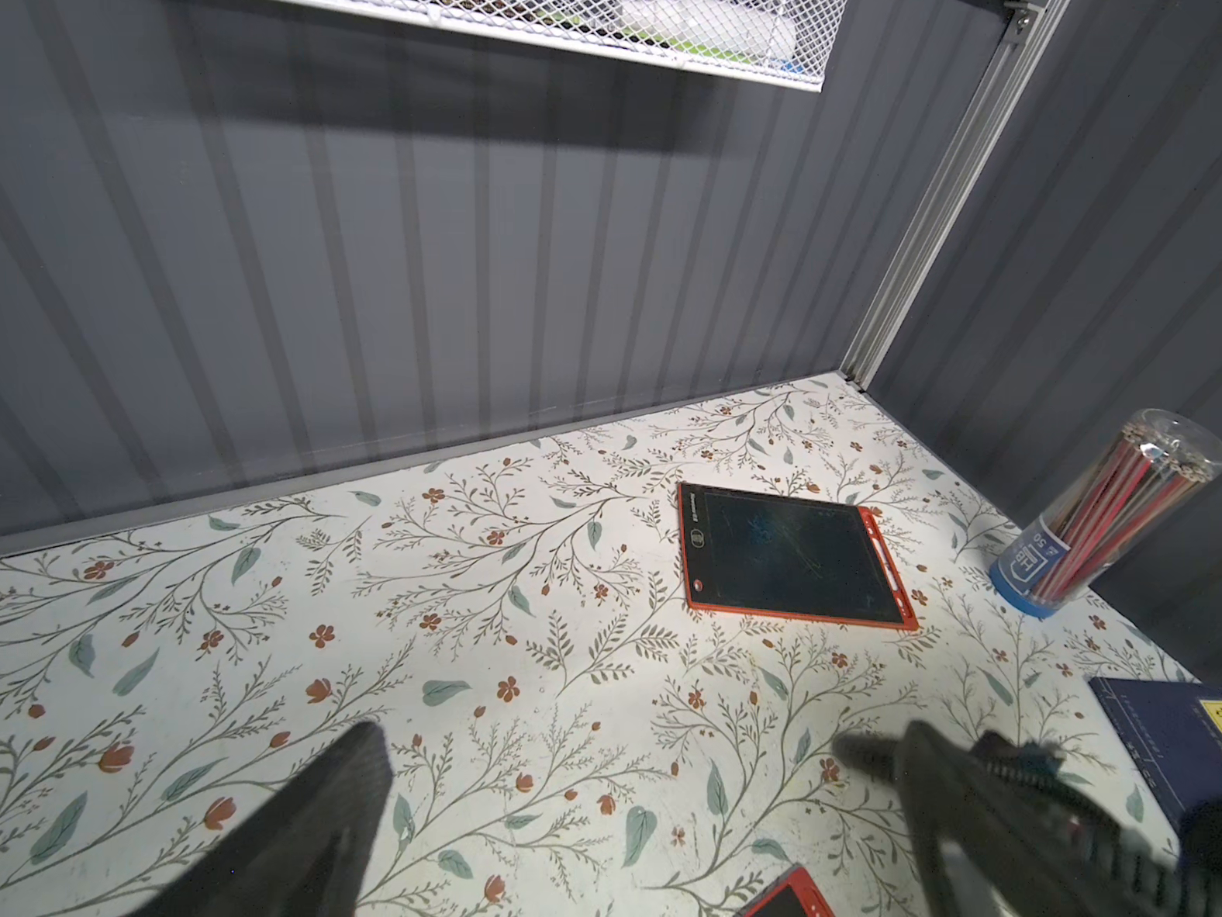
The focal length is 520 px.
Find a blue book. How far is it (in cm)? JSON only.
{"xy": [1199, 740], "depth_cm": 44.2}
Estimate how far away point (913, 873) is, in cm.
34.7
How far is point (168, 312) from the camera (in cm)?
37.7
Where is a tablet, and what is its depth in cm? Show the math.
Location: (781, 556)
Edges: (681, 545), (895, 566)
Size in the image = √((895 − 681)² + (566 − 545)²) = 215 px
Physical size ≈ 22.4 cm
Depth = focal length × physical size / size in the image = 520 × 22.4 / 215 = 54.2 cm
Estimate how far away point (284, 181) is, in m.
0.362
